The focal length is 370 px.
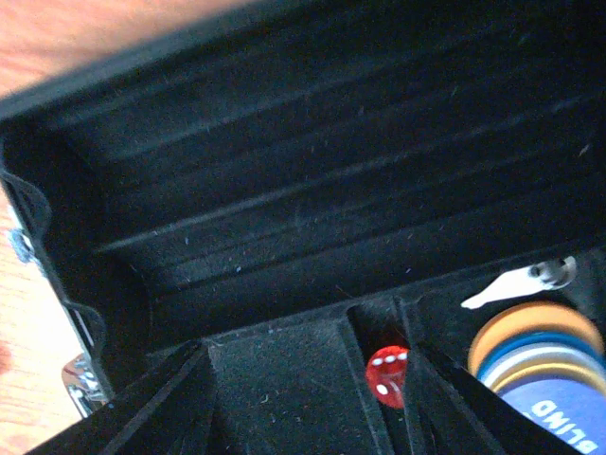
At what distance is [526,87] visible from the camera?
0.12 m

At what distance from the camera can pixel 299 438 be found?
0.17m

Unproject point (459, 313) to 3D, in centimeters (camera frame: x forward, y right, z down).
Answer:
(14.6, 6.2, 3.4)

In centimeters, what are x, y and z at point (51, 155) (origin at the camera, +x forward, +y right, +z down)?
(12.4, -8.5, -2.4)

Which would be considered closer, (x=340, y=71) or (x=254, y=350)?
(x=340, y=71)

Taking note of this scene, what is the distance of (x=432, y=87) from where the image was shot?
125 mm

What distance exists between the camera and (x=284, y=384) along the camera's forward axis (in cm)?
15.9

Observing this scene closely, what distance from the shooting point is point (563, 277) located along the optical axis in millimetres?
138

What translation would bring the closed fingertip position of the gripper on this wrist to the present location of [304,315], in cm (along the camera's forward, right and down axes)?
(3.4, -0.1, -0.3)

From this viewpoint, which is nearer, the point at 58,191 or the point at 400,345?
the point at 58,191

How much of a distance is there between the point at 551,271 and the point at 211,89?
14.0cm

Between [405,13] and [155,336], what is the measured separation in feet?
0.47

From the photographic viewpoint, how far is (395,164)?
131 mm

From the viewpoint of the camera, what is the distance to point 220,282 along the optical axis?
0.15 m

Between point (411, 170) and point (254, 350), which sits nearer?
point (411, 170)

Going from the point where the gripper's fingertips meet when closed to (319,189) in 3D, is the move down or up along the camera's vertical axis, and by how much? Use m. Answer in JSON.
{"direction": "up", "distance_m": 0.047}

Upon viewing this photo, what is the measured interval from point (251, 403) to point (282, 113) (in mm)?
123

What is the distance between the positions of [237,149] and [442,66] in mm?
75

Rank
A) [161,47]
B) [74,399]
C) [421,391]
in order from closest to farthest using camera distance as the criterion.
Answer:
[421,391] → [161,47] → [74,399]

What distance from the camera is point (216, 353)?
157 millimetres

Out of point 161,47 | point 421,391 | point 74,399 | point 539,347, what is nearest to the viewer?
point 421,391

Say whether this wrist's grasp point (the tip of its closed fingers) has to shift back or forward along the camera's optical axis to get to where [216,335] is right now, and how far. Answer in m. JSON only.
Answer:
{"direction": "forward", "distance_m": 0.039}

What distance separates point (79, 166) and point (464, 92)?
137 millimetres

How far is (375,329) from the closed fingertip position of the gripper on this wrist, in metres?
0.06

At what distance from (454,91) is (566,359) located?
4.07 inches

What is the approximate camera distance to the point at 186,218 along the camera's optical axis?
13.6cm

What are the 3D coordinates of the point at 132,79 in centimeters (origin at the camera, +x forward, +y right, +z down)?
(11.9, -5.6, -4.8)
